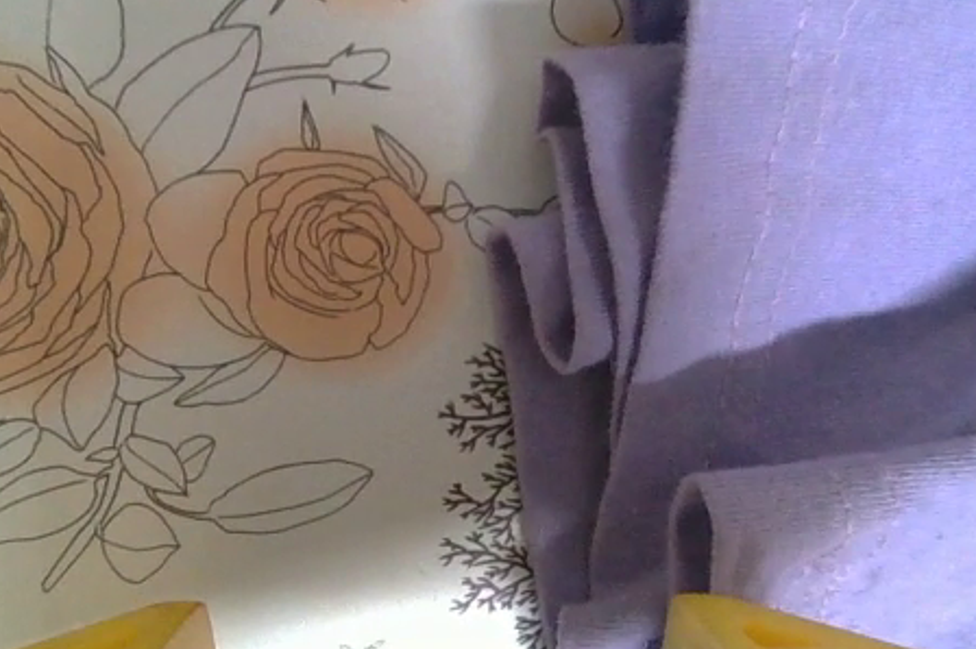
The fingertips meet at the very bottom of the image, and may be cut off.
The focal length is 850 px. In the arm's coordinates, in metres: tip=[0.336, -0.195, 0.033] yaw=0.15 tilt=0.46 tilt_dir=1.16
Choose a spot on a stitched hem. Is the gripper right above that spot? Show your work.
Stitched hem: pixel (787, 129)
Going straight down, the gripper lands at: (404, 580)
Offset right in the picture ≈ 0.039 m
Offset up in the picture ≈ 0.056 m
Picture right, in the arm's axes = (cos(yaw), sin(yaw)) = (cos(0.15), sin(0.15)) = (0.989, 0.149)
Picture up, in the arm's axes = (-sin(yaw), cos(yaw)) = (-0.149, 0.989)
Move = offset right × picture right + offset up × picture up = 0.039 × (0.989, 0.149) + 0.056 × (-0.149, 0.989) = (0.030, 0.061) m
Target = tip + move = (0.336, -0.195) + (0.030, 0.061) = (0.366, -0.134) m
Length of the move = √(0.030² + 0.061²) = 0.068 m
Lined up (within 0.02 m)? 0.068 ≥ 0.02, so no
